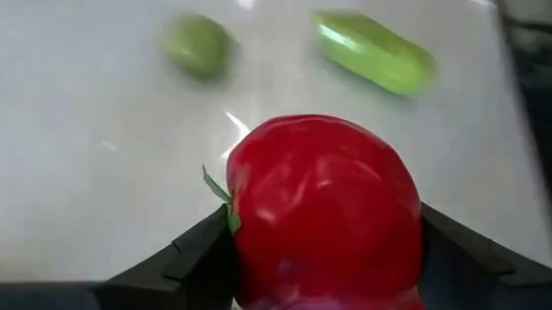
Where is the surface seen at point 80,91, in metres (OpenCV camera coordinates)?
(-0.161, -0.053, 0.272)

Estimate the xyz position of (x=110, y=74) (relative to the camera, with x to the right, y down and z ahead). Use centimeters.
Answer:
(-14.0, -6.9, 28.1)

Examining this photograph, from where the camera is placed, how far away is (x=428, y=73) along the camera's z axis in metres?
0.29

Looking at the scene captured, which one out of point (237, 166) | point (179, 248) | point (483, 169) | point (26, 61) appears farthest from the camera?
point (483, 169)

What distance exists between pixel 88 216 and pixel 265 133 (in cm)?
21.0

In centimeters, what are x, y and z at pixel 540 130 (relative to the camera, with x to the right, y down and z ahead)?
(29.9, -2.8, 34.2)

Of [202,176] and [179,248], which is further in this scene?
[202,176]

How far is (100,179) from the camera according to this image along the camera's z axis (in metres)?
0.25

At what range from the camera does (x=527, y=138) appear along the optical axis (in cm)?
34.1

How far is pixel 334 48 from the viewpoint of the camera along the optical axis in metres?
0.30

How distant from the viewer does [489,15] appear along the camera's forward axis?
1.280ft

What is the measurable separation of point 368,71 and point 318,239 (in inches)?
10.16

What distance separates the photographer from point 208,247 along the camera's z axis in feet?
0.24

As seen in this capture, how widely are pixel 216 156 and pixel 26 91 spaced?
157 mm

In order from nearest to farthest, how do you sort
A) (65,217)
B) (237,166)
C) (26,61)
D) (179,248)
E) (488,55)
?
(179,248)
(237,166)
(65,217)
(26,61)
(488,55)

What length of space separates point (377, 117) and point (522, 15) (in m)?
0.27

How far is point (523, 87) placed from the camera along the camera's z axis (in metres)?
0.36

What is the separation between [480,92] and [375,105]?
0.451 feet

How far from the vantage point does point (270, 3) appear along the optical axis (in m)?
0.33

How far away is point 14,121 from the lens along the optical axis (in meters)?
0.26

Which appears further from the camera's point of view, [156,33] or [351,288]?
[156,33]

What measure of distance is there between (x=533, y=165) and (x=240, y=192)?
1.249ft

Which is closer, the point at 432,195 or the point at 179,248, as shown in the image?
the point at 179,248
